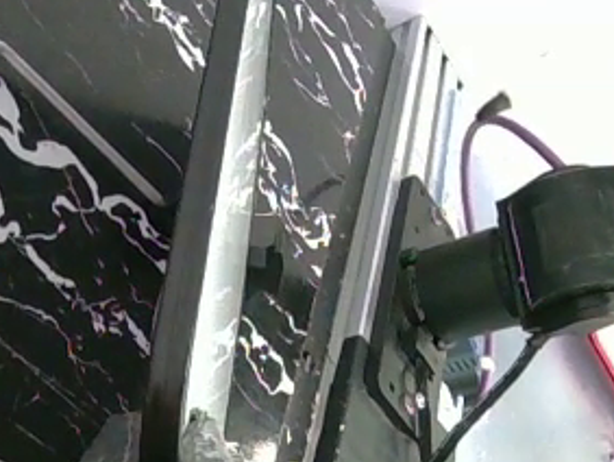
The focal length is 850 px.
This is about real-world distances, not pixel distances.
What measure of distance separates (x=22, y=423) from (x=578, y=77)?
0.69 metres

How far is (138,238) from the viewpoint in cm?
36.2

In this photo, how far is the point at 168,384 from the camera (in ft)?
0.39

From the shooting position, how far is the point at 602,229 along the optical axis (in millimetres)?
486

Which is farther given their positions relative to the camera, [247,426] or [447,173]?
[447,173]

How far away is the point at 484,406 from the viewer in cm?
51.2

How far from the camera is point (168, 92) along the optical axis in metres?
0.42

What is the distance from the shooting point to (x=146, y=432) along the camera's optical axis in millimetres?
115

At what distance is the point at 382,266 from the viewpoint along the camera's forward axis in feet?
1.83

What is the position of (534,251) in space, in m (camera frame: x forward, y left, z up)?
(0.498, -0.124, -0.013)

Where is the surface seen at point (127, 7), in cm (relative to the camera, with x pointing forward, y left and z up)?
(41.2, 8.7, 10.7)

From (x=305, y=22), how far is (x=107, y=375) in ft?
1.09

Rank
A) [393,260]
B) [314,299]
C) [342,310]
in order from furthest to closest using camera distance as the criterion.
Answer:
[393,260] → [342,310] → [314,299]

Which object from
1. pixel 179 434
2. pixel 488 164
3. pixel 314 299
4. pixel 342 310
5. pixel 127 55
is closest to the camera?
pixel 179 434

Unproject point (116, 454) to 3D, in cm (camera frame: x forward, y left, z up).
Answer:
(11.7, 2.7, -3.2)

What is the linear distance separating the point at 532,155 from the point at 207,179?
802 mm

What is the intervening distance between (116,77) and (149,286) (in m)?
0.10

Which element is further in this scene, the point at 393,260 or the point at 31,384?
the point at 393,260

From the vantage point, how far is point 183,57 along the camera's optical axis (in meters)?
0.44

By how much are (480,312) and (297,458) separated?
0.16 m

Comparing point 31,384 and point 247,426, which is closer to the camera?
point 31,384

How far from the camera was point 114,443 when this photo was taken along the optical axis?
122 mm

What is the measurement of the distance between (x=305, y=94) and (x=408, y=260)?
0.12 m
